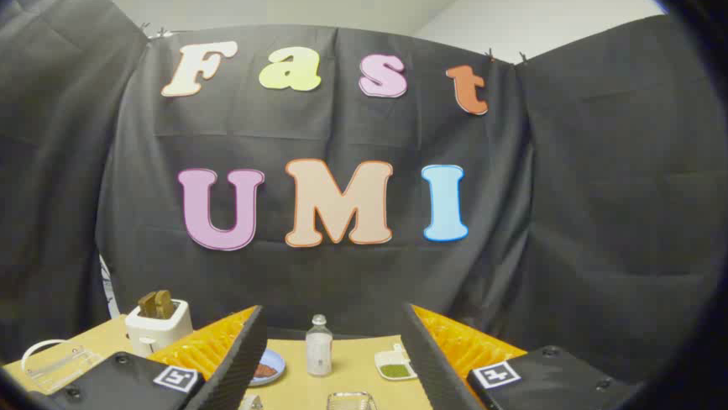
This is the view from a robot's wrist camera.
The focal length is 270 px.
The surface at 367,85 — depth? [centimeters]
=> 102.8
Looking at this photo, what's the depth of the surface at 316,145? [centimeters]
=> 93.4
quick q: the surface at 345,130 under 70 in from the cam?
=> Yes.
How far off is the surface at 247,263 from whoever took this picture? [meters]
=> 0.835
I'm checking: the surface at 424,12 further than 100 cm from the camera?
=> Yes.
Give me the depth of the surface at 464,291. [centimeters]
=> 95.1
